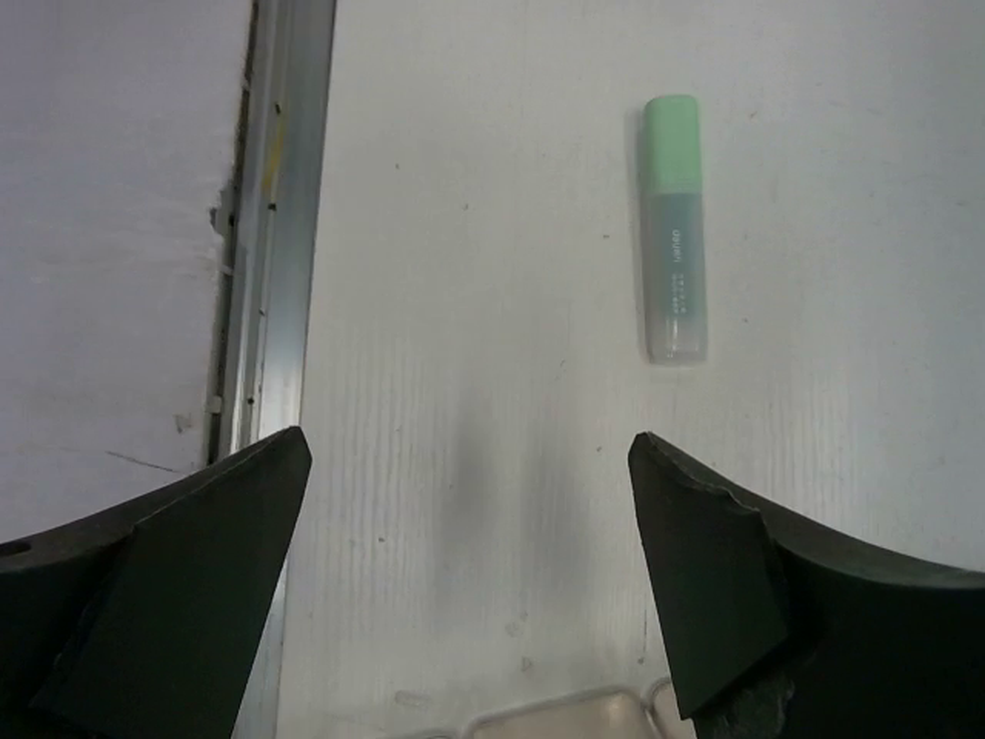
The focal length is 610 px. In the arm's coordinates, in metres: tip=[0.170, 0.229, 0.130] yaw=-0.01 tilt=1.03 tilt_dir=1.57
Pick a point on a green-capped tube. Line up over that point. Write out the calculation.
Green-capped tube: at (671, 142)
Going straight down, the gripper lands at: (485, 454)
Offset right in the picture ≈ 0.081 m
Offset up in the picture ≈ 0.133 m
Picture right, in the arm's axes = (cos(yaw), sin(yaw)) = (cos(-0.01), sin(-0.01)) = (1.000, -0.010)
Picture up, in the arm's axes = (-sin(yaw), cos(yaw)) = (0.010, 1.000)
Move = offset right × picture right + offset up × picture up = 0.081 × (1.000, -0.010) + 0.133 × (0.010, 1.000) = (0.082, 0.132) m
New position = tip + move = (0.170, 0.229) + (0.082, 0.132) = (0.252, 0.361) m
Distance to move = √(0.082² + 0.132²) = 0.155 m
Lined up already (within 0.02 m)? 0.155 ≥ 0.02, so no
